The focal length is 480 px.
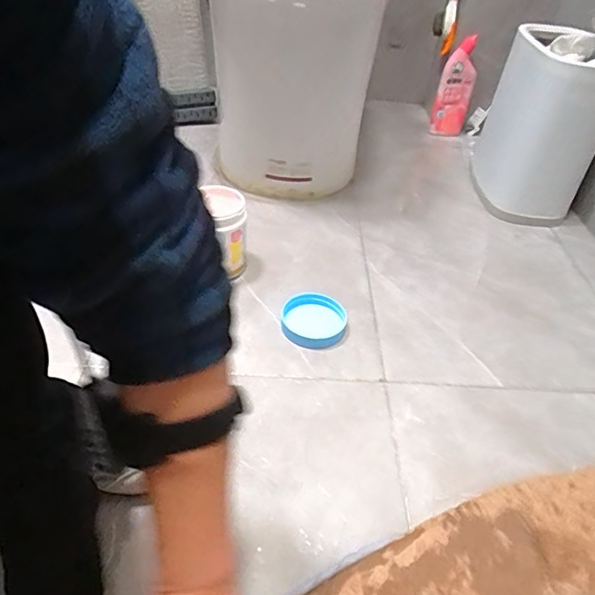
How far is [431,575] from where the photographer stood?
384mm

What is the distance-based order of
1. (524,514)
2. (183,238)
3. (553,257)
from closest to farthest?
(183,238) → (524,514) → (553,257)

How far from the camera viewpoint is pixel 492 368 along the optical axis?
674mm

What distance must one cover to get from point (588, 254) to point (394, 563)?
2.278 feet

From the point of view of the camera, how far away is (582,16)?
706 millimetres

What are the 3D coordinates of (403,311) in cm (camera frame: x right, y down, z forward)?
(16.5, 2.2, 74.7)

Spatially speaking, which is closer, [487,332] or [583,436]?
[583,436]

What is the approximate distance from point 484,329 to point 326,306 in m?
0.241

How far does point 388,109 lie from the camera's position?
121.7 cm

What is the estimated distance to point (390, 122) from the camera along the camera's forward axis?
121.0cm

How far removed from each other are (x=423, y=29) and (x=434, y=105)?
16.3cm

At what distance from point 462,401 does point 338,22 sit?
55.6cm

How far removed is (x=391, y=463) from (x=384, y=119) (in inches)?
36.73

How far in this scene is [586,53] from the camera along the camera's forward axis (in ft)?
2.518

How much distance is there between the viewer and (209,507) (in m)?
0.304

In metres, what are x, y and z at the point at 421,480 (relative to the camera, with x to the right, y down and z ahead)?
(0.141, 0.208, 0.544)

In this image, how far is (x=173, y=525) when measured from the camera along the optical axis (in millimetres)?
304

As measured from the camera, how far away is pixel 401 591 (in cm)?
37.6

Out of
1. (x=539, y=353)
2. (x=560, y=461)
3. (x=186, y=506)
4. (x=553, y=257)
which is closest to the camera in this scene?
(x=186, y=506)

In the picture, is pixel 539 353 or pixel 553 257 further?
pixel 553 257

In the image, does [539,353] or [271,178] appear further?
[271,178]

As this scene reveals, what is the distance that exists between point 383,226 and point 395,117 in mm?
433

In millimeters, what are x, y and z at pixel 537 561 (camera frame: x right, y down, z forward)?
(195, 215, 391)
